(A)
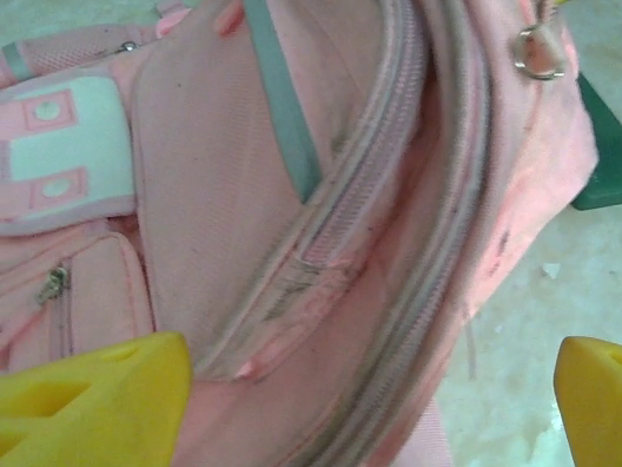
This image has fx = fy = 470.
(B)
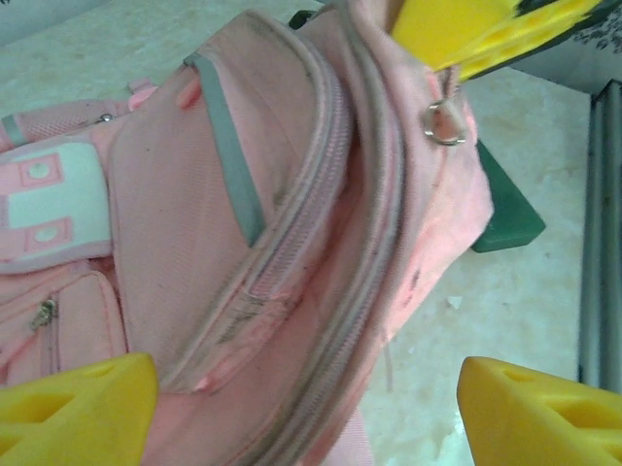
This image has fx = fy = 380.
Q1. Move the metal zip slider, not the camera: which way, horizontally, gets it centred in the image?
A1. Right

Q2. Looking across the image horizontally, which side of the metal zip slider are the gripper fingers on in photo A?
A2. Right

